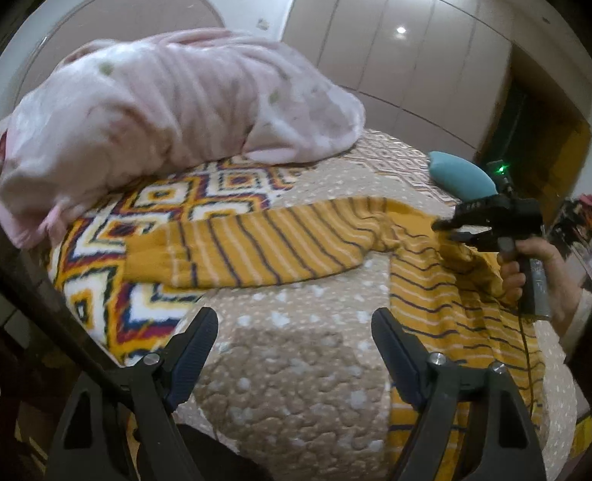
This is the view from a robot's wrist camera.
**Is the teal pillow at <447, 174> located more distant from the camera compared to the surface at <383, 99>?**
Nope

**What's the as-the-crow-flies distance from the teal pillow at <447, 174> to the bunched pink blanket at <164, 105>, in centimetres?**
About 93.5 cm.

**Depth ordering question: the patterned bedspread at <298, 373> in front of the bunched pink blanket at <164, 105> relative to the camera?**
Yep

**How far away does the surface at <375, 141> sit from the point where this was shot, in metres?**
Approximately 1.107 m.

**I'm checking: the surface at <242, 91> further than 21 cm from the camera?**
Yep

